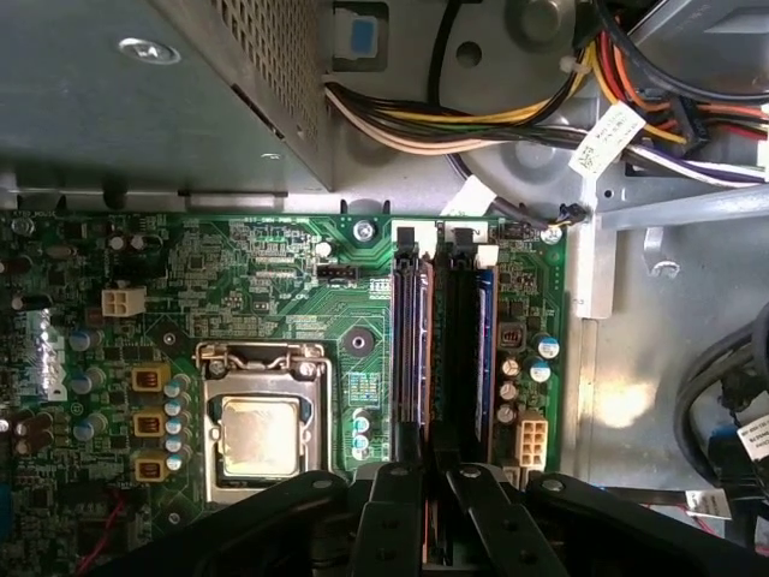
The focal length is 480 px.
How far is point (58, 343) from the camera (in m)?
0.188
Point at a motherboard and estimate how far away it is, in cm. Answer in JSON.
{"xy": [196, 360], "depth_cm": 18.3}
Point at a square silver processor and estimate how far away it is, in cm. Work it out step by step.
Pixel: (260, 445)
Endpoints: (260, 397), (260, 477)
Size in pixels = 477 − 397 = 80 px
Actual size ≈ 3.3 cm
Depth = focal length × actual size / size in pixels = 480 × 3.3 / 80 = 19.8 cm
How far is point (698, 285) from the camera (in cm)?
20.2
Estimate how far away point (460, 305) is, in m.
0.165
